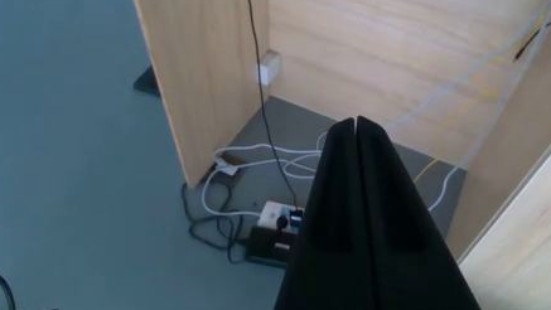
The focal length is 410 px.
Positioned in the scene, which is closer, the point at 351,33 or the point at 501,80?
the point at 501,80

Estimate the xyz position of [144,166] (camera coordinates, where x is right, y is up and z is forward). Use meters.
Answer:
(-0.368, -0.035, 1.258)

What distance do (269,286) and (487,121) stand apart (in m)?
0.739

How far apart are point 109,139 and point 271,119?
495 mm

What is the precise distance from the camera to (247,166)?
50.20 inches

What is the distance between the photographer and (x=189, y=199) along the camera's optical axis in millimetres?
1196

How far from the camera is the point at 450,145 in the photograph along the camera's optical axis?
121.2 cm

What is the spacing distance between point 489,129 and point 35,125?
1345 mm

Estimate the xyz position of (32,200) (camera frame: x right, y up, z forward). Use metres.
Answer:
(-0.636, -0.122, 1.193)

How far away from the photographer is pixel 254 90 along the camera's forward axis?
1.310 metres

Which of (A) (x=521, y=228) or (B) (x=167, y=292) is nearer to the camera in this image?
(A) (x=521, y=228)

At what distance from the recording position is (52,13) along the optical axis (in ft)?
5.529

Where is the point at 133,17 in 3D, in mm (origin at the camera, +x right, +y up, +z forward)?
(-538, 533, 1672)

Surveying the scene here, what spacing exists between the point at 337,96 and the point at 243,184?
0.398 metres

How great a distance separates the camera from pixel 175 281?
106.0 centimetres

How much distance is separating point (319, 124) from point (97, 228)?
27.74 inches

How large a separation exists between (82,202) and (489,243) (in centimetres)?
102.3

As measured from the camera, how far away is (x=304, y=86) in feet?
4.357

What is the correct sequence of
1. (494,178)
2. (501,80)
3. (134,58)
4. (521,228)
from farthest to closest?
(134,58), (501,80), (494,178), (521,228)

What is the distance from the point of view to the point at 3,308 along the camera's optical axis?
3.355 feet

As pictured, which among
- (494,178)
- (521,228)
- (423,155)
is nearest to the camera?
(521,228)

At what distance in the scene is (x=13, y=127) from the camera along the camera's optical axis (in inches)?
53.11

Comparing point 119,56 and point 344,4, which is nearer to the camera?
point 344,4
